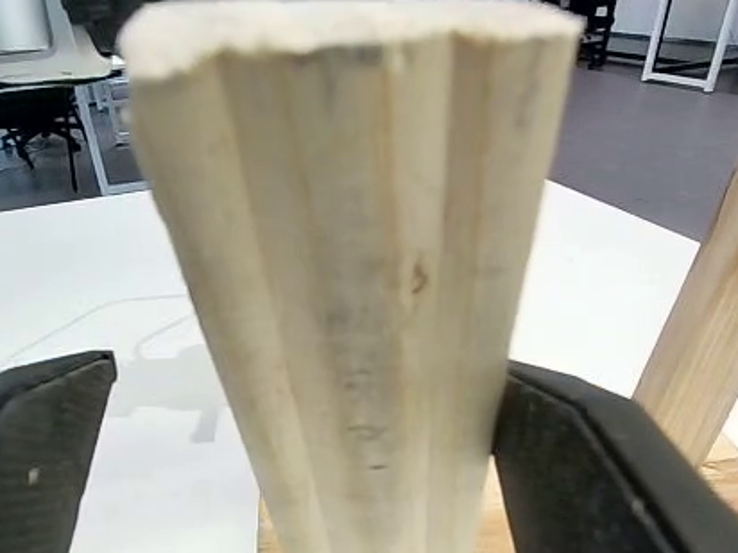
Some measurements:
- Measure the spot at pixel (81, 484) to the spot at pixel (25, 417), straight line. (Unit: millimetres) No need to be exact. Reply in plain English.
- I'd say 23 millimetres.
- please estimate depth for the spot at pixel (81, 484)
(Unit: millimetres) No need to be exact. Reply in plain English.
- About 82 millimetres from the camera.
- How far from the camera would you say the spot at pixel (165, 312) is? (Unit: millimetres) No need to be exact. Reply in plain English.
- 441 millimetres or so.
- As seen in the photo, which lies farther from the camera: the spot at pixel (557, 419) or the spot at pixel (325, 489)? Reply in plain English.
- It would be the spot at pixel (325, 489).
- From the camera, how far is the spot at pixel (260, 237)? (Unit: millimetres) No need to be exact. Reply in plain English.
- Estimated at 66 millimetres.
